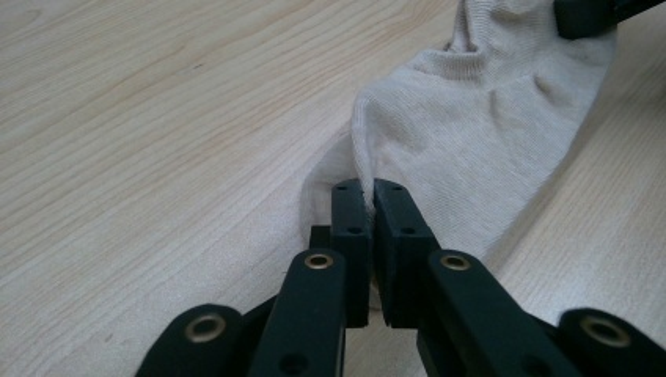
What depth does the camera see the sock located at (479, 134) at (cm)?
That's 15.3 cm.
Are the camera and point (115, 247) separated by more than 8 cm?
yes
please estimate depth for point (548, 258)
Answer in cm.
It's 14.4 cm away.
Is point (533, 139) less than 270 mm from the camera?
yes
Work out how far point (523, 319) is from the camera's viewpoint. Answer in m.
The depth is 0.055 m.
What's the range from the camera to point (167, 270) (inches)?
Roughly 5.4 in.
